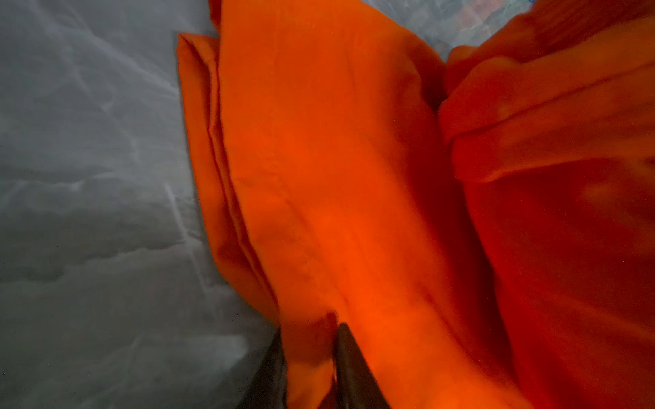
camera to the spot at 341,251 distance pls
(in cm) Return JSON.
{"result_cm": 10.3}
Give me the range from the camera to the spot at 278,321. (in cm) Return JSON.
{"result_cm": 8.7}
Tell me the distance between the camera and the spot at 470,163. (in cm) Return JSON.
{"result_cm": 12.0}
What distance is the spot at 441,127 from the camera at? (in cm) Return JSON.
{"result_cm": 13.7}
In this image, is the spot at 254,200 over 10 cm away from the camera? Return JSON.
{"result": false}
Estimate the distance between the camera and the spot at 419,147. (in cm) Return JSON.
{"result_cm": 13.8}
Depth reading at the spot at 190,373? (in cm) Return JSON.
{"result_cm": 7.7}
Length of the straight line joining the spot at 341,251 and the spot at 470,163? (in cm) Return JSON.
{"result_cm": 8.2}
